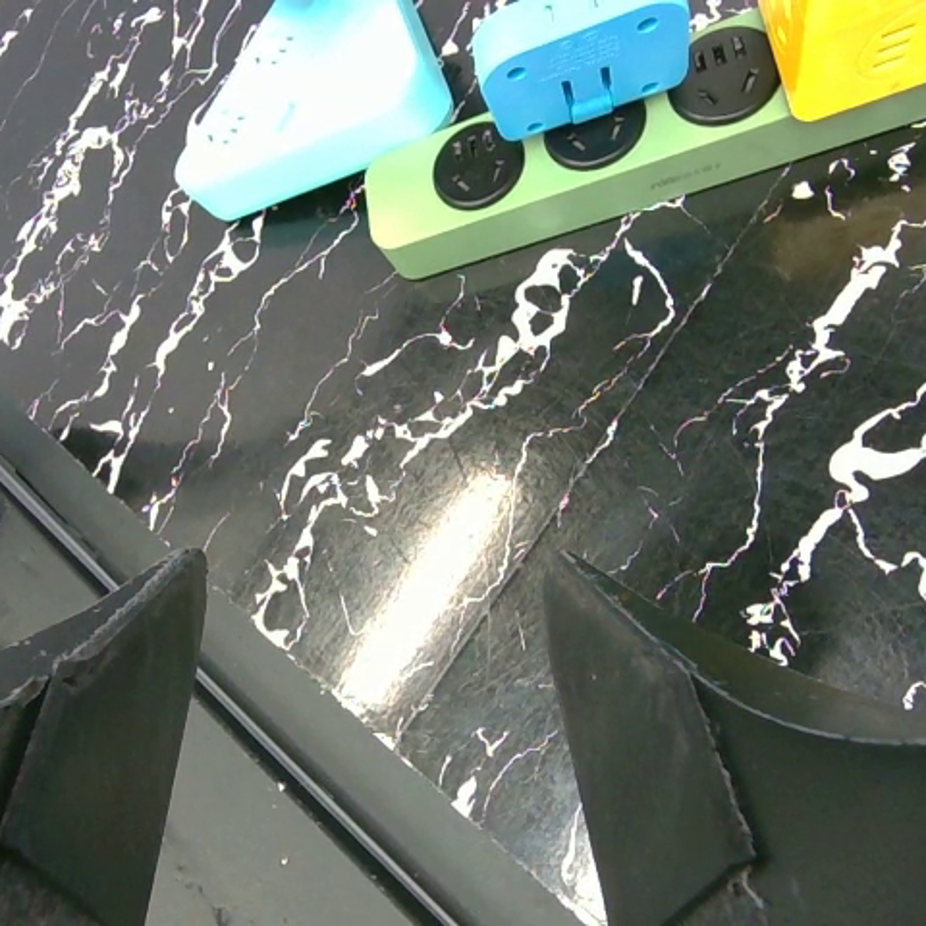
(1) From the camera's view, does putting your hand on the left side of the blue block near column 336, row 81 and pushing move the blue block near column 336, row 81 toward the yellow cube near column 845, row 53?
Options: no | yes
Solution: yes
(2) After mirroring the image horizontally, which of the two has the larger x coordinate, the blue block near column 336, row 81 or the yellow cube near column 845, row 53?
Options: the yellow cube | the blue block
Solution: the blue block
